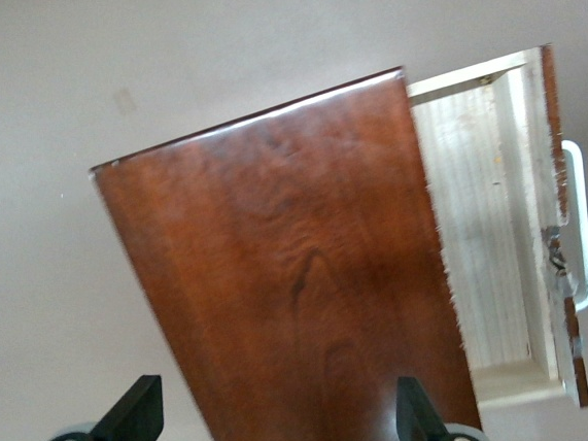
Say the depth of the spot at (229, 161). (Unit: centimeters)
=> It's 31.1 cm away.
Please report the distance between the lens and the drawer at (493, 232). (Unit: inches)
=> Looks like 15.3 in.
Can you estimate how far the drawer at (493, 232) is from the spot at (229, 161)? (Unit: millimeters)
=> My estimate is 266 mm.
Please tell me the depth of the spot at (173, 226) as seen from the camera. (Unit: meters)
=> 0.332 m.
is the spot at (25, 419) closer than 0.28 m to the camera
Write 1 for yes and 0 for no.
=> 0
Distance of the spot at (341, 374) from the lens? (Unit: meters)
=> It's about 0.351 m away.
